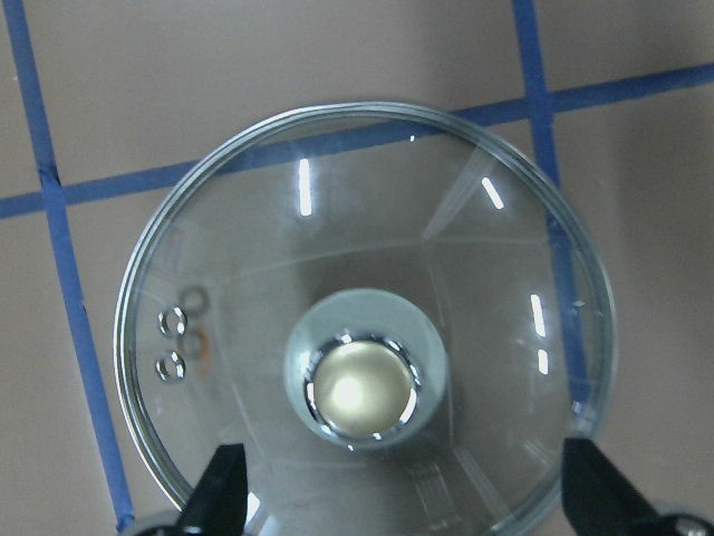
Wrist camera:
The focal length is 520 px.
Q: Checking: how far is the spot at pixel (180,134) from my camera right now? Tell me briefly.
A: The distance from the camera to the spot at pixel (180,134) is 24.7cm.
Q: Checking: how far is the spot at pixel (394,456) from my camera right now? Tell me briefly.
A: The distance from the camera to the spot at pixel (394,456) is 25.8cm.
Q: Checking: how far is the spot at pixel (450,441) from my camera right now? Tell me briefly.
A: The distance from the camera to the spot at pixel (450,441) is 25.7cm.
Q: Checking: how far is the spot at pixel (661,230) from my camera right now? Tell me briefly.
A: The distance from the camera to the spot at pixel (661,230) is 24.6cm.
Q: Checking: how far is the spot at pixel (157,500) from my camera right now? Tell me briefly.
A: The distance from the camera to the spot at pixel (157,500) is 26.2cm.
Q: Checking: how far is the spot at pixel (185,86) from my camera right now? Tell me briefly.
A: The distance from the camera to the spot at pixel (185,86) is 24.5cm.
